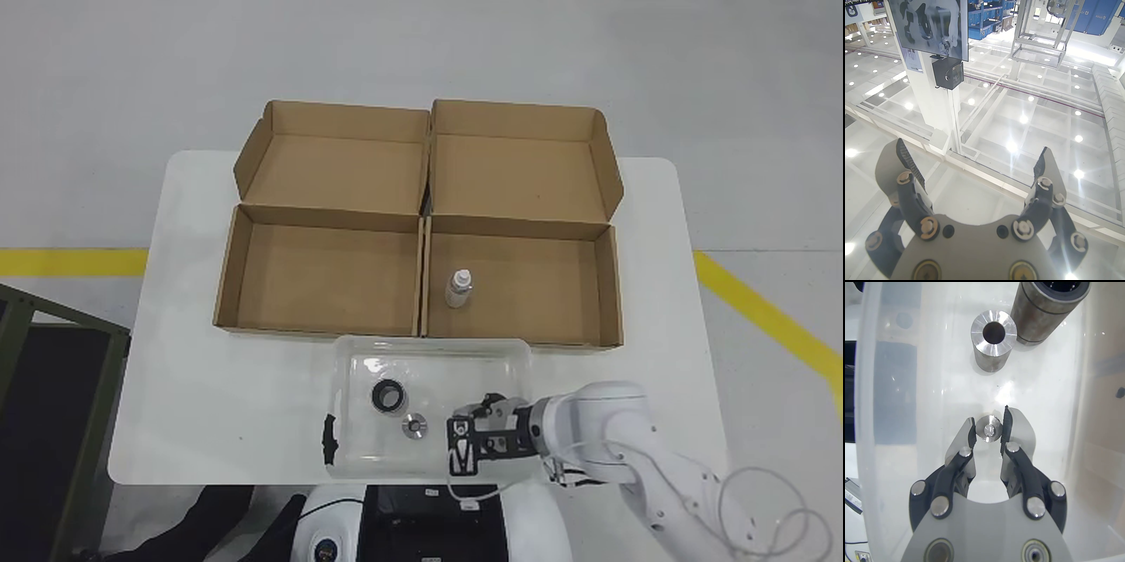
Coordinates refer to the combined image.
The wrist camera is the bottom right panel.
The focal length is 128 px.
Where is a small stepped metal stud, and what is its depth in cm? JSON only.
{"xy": [988, 432], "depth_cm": 11.4}
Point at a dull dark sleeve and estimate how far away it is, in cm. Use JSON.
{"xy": [1043, 314], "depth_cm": 9.7}
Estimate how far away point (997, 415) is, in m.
0.16
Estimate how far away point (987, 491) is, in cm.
17.2
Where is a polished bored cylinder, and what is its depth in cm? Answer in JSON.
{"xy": [993, 347], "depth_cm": 10.3}
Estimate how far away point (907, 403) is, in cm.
15.3
